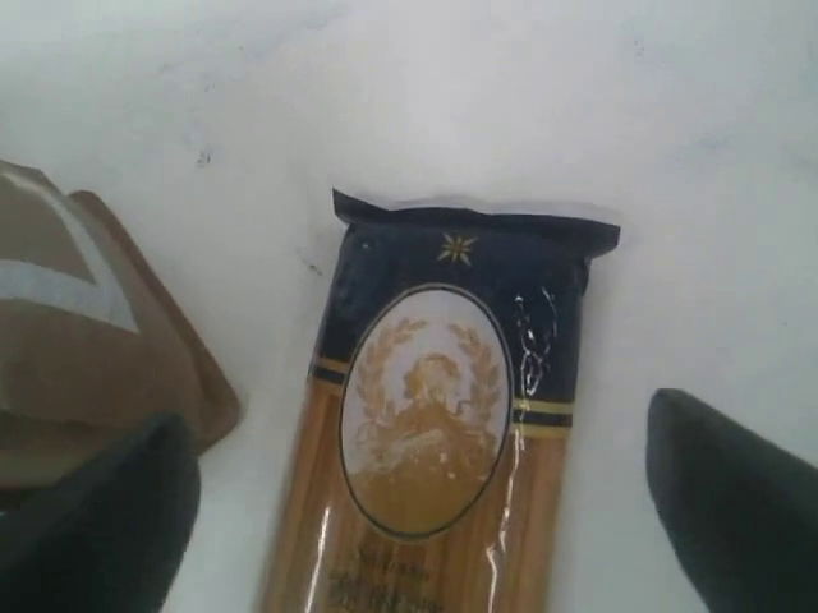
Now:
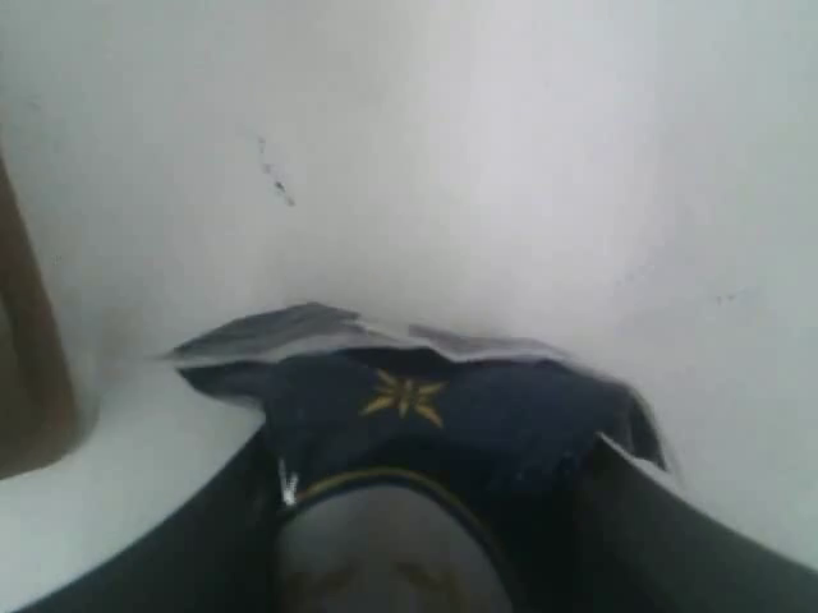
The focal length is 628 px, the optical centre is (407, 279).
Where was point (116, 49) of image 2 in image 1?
[208, 220]
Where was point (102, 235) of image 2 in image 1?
[216, 321]
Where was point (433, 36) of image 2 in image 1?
[377, 163]
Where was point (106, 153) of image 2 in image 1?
[211, 276]
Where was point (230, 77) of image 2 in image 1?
[271, 217]
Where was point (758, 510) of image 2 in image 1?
[653, 382]
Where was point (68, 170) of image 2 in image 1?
[192, 291]
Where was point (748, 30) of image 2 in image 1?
[556, 106]
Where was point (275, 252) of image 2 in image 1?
[314, 304]
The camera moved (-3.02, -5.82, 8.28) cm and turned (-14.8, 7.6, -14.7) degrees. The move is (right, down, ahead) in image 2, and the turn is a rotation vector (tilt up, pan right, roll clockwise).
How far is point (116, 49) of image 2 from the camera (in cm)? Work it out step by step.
Same point in image 1: (208, 220)
Lens distortion: small
With the camera's turn undone = (208, 220) rotated by (14.8, -7.6, 14.7) degrees = (141, -26)
Parallax in y = -26 - 49 = -75 px
Pixels from centre = -26 - 279 = -305 px
Depth = (focal length * move down - pixels from centre * move ahead) / parallax = (628 * (-5.82) - (-305) * 8.28) / (-75) = (-3654.96 - (-2525.4)) / (-75) = -1129.56 / (-75) = 15.1 cm
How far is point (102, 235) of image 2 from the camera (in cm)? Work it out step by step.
Same point in image 1: (216, 321)
Lens distortion: small
With the camera's turn undone = (216, 321) rotated by (14.8, -7.6, 14.7) degrees = (131, 91)
Parallax in y = 91 - 235 = -144 px
Pixels from centre = 91 - 279 = -188 px
Depth = (focal length * move down - pixels from centre * move ahead) / parallax = (628 * (-5.82) - (-188) * 8.28) / (-144) = (-3654.96 - (-1556.64)) / (-144) = -2098.32 / (-144) = 14.6 cm
